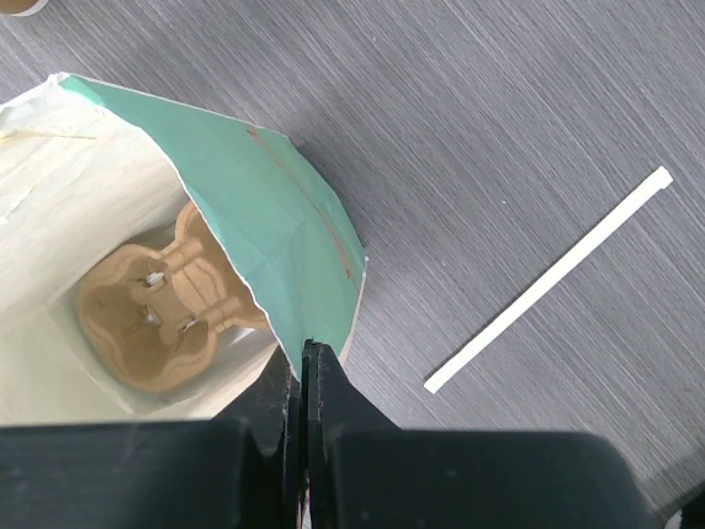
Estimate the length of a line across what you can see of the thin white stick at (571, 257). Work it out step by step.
Actual size ≈ 24.2 cm
Edge pixels: (425, 387), (667, 173)
Size in pixels = √((667 - 425)² + (387 - 173)²) = 323 px
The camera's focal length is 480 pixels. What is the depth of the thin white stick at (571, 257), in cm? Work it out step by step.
Depth = focal length · actual size / size in pixels = 480 · 24.2 / 323 = 36.0 cm
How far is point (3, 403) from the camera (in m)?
0.251
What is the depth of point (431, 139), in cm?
36.1
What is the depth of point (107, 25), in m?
0.362
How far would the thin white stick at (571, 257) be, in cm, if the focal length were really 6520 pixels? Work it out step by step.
Depth = focal length · actual size / size in pixels = 6520 · 24.2 / 323 = 488.5 cm
